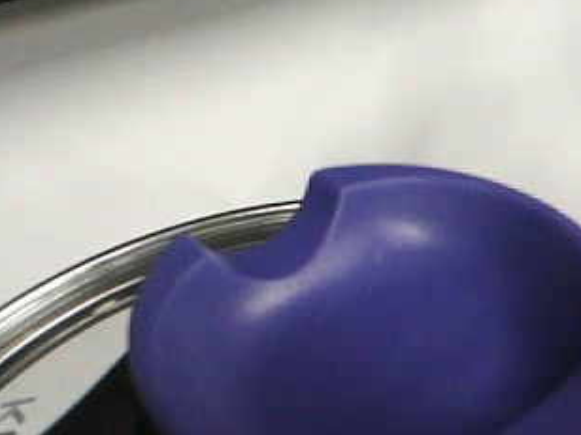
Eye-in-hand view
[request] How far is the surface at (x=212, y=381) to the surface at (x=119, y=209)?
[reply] Around 29.6 cm.
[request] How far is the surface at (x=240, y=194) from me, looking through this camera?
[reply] That's 43.7 cm.
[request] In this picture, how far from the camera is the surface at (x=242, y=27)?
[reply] It's about 40.4 cm away.
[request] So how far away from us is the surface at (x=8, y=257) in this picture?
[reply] The surface at (x=8, y=257) sits about 37.1 cm away.
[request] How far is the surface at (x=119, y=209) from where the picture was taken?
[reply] About 39.6 cm.
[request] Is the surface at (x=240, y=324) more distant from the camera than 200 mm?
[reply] No.
